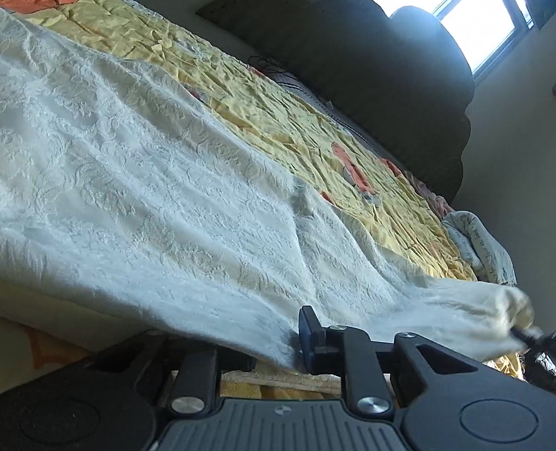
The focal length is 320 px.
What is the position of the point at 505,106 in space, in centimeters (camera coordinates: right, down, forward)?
(164.5, -89.2, 172.9)

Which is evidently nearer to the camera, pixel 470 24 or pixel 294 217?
pixel 294 217

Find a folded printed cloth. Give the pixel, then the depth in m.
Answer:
[480, 248], 0.997 m

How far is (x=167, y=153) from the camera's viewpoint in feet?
0.654

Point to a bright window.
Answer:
[454,12]

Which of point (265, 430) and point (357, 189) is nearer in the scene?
point (265, 430)

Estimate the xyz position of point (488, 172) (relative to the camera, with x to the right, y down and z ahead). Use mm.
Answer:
(1667, -445, 2081)

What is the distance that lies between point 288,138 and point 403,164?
1.649 metres

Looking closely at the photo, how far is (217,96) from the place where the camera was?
0.349 meters

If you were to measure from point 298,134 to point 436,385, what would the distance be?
452 mm

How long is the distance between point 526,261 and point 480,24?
5.166 feet

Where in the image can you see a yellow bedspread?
(285, 125)

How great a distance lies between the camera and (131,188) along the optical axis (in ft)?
0.505

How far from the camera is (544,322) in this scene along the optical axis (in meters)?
1.373

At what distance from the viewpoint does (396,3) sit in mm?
1255

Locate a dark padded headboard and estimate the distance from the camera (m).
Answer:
(370, 83), 1.464 m

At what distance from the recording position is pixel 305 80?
1.404 meters

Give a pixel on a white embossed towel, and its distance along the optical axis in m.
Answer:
(124, 177), 0.156 m

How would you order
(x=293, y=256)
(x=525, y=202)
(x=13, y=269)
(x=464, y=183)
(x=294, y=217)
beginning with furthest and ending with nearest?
(x=464, y=183) > (x=525, y=202) > (x=294, y=217) > (x=293, y=256) > (x=13, y=269)

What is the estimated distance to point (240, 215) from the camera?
0.678 feet

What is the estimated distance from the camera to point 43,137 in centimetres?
12.6

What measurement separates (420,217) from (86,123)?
715 mm
